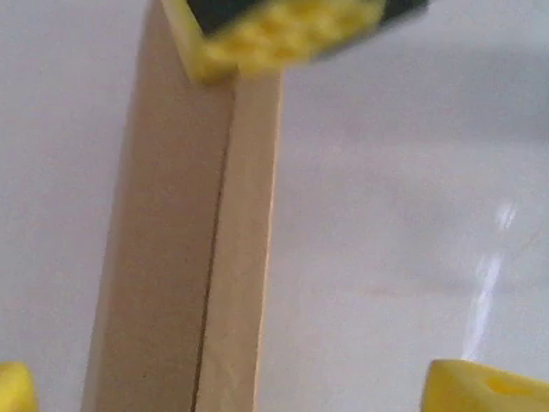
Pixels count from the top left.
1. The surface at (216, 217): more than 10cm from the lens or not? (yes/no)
yes
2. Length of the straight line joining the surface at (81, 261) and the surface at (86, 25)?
Looks like 16.9cm.
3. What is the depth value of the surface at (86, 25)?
Approximately 37.8cm.
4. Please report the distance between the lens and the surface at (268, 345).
Somewhere near 33.7cm.
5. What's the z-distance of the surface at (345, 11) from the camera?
Looks like 13.7cm.
